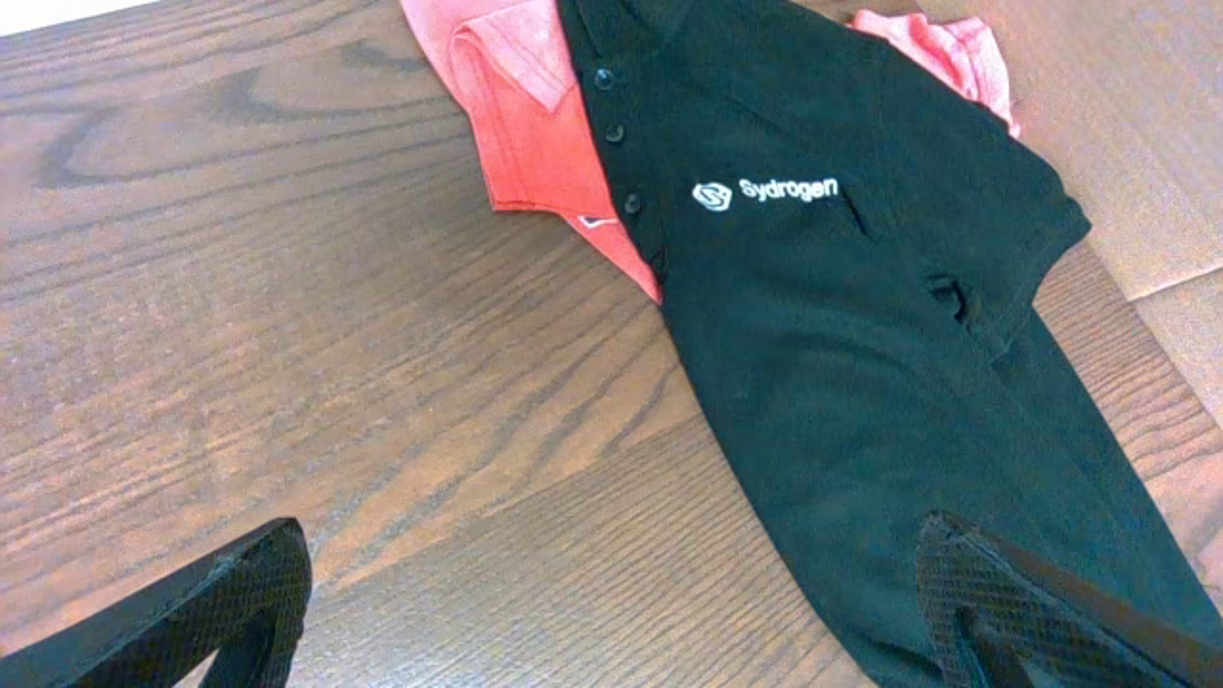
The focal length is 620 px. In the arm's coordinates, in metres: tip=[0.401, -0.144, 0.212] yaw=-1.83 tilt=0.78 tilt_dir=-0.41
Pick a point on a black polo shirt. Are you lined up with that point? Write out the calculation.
Black polo shirt: at (851, 226)
Where the gripper would land, going straight down: (541, 564)
Offset right in the picture ≈ 0.168 m
Offset up in the picture ≈ 0.184 m
Picture right, in the arm's axes = (cos(yaw), sin(yaw)) = (cos(-1.83), sin(-1.83)) = (-0.256, -0.967)
Picture up, in the arm's axes = (-sin(yaw), cos(yaw)) = (0.967, -0.256)
Move = offset right × picture right + offset up × picture up = 0.168 × (-0.256, -0.967) + 0.184 × (0.967, -0.256) = (0.135, -0.210) m
Target = tip + move = (0.401, -0.144) + (0.135, -0.210) = (0.536, -0.354) m
Length of the move = √(0.135² + (-0.210)²) = 0.250 m
Lined up (within 0.02 m)? 0.250 ≥ 0.02, so no
